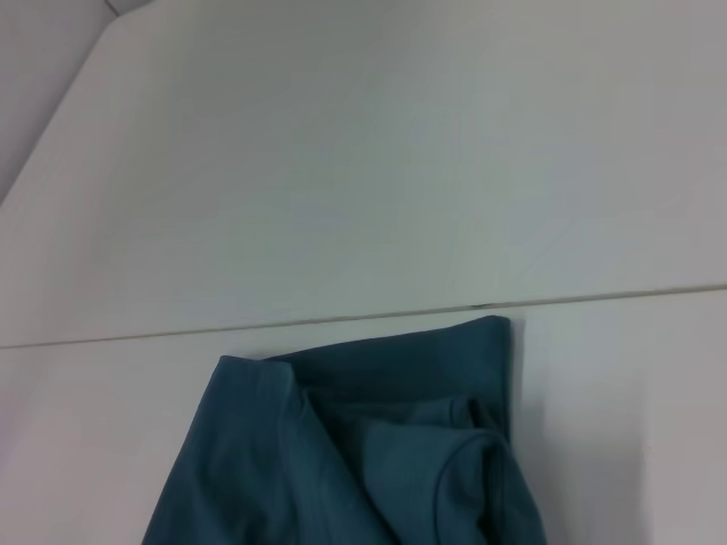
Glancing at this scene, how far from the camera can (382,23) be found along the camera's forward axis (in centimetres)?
70.4

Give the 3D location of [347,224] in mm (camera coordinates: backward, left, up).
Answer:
(-554, 18, 42)

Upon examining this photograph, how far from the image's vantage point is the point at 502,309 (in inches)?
17.14

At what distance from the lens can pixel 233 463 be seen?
1.477 ft

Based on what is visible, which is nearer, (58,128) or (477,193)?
(477,193)

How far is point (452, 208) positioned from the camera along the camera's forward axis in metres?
0.51

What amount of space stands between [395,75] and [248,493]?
397 mm

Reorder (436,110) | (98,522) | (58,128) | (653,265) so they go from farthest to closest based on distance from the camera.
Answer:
(58,128) > (436,110) > (98,522) > (653,265)

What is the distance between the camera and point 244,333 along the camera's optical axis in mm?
539

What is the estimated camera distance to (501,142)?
522 millimetres

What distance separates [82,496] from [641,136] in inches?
18.77

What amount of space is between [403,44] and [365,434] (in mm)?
409

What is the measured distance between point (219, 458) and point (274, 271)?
0.17m

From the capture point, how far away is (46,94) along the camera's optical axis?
3.276 feet

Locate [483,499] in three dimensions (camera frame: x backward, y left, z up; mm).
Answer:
(-344, -56, -111)

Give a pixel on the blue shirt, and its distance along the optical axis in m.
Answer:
(365, 454), 0.394 m

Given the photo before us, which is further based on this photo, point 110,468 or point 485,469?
point 110,468

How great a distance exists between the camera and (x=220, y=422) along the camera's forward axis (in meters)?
0.47
